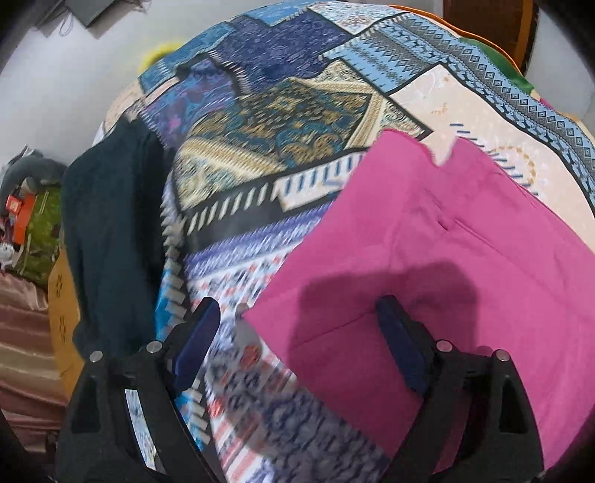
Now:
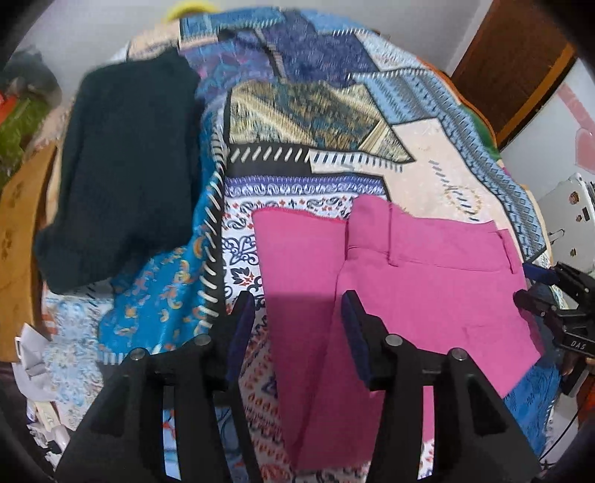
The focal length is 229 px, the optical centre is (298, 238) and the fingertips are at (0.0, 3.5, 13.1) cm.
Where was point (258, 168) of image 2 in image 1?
[218, 232]
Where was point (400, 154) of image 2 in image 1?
[410, 129]
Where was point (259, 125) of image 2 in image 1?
[211, 174]
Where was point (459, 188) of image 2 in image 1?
[500, 151]
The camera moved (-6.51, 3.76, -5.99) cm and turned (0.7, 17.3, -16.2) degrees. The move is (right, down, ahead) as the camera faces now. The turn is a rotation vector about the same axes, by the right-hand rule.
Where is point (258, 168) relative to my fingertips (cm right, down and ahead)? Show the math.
In image 1: (218, 232)
Lens distortion: small
Without the rotation = (218, 232) rotated by (-0.7, -17.3, 16.2) degrees = (135, 197)
Parallax in x = 135 - 258 = -123 px
Pixels from centre = 135 - 298 = -163 px
Depth = (focal length * move right - pixels from centre * move ahead) / parallax = (229 * (-6.51) - (-163) * (-5.99)) / (-123) = (-1490.79 - 976.37) / (-123) = -2467.16 / (-123) = 20.1 cm
Right of the camera ~ -3.7 cm
Down from the camera ~ -6.4 cm
From the fingertips = (right, down, depth) - fingertips = (-3.7, -6.4, 20.1) - (0.0, 3.5, 13.1) = (-3.7, -9.9, 7.0) cm
Between the fingers? no
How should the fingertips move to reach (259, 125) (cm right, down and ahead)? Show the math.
In image 1: (211, 174)
Lens distortion: large, but it has little effect on this depth
Without the rotation = (211, 174) rotated by (-0.7, -17.3, 16.2) degrees = (147, 130)
Parallax in x = 147 - 259 = -112 px
Pixels from centre = 147 - 298 = -151 px
Depth = (focal length * move right - pixels from centre * move ahead) / parallax = (229 * (-6.51) - (-151) * (-5.99)) / (-112) = (-1490.79 - 904.49) / (-112) = -2395.28 / (-112) = 21.4 cm
Right of the camera ~ -4.1 cm
Down from the camera ~ -11.8 cm
From the fingertips = (right, down, depth) - fingertips = (-4.1, -11.8, 21.4) - (0.0, 3.5, 13.1) = (-4.1, -15.3, 8.3) cm
Between the fingers? no
